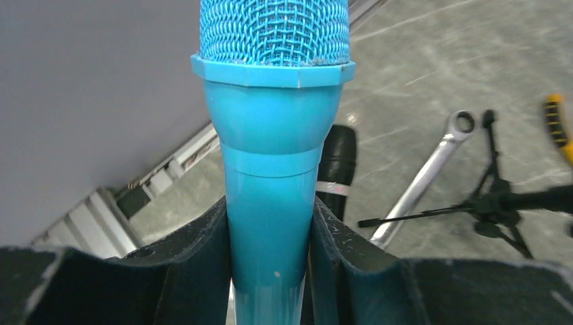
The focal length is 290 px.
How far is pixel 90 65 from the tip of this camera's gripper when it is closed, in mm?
168

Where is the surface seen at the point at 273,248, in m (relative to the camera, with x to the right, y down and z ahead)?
(-0.004, 0.030, 0.106)

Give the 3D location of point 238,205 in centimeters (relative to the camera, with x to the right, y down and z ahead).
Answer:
(-1.7, 1.4, 10.3)

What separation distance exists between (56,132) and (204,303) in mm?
226

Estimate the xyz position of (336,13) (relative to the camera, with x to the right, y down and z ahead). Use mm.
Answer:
(14, -41, 78)

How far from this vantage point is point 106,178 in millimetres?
330

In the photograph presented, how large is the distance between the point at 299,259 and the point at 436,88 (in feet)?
1.034

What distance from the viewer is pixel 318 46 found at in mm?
76

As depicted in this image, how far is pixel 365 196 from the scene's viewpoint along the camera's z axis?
0.323 metres

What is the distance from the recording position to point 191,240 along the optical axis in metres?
0.085

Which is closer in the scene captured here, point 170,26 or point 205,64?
point 205,64

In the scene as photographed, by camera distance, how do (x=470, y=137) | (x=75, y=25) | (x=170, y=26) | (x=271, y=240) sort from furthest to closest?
(x=470, y=137) > (x=170, y=26) > (x=75, y=25) > (x=271, y=240)

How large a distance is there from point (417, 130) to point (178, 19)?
0.884 ft

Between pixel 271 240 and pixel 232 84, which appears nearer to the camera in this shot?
pixel 232 84

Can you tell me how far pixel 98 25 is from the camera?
0.186 m

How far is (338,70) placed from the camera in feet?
0.260

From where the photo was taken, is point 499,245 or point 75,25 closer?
point 75,25

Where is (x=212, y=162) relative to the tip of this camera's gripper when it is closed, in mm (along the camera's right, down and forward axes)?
(-79, -20, 191)

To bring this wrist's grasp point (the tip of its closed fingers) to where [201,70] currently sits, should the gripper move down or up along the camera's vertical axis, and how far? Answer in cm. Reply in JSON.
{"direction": "up", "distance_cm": 4.3}

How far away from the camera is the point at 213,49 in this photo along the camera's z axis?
0.078 m

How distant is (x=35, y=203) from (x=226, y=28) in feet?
1.037

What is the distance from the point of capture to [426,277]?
3.3 cm

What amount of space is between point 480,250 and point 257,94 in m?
0.334

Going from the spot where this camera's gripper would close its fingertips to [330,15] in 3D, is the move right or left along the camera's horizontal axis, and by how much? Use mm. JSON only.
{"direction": "right", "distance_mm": 18}

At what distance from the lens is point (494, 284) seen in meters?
0.032

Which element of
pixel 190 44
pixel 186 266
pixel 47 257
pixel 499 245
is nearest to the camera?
pixel 47 257
